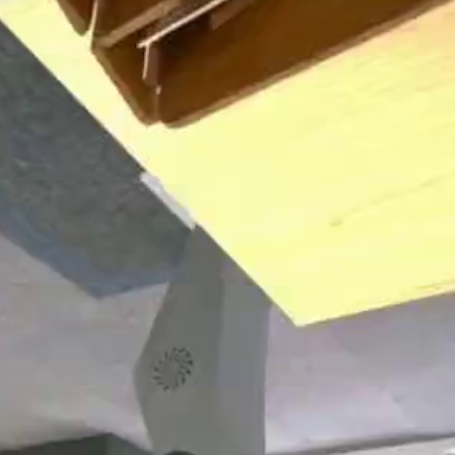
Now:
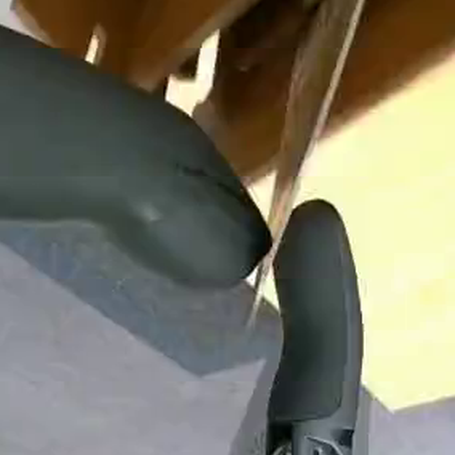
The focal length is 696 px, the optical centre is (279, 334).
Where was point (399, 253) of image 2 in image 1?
[314, 187]
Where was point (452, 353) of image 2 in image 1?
[352, 275]
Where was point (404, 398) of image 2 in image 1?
[309, 314]
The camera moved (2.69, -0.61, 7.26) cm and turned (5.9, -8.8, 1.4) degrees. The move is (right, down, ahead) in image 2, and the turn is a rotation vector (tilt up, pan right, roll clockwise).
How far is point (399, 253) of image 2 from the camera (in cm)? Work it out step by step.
Match in image 1: (314, 187)
Lens distortion: small
With the camera's turn undone = (314, 187) rotated by (-5.9, 8.8, -1.4) degrees = (419, 256)
Disparity in x = 419 - 399 = 20 px
Pixels from centre = 419 - 279 = 140 px
Depth = (focal length * move right - pixels from centre * move ahead) / disparity = (696 * 2.69 - 140 * 7.26) / 20 = (1872.24 - 1016.4) / 20 = 855.84 / 20 = 42.8 cm
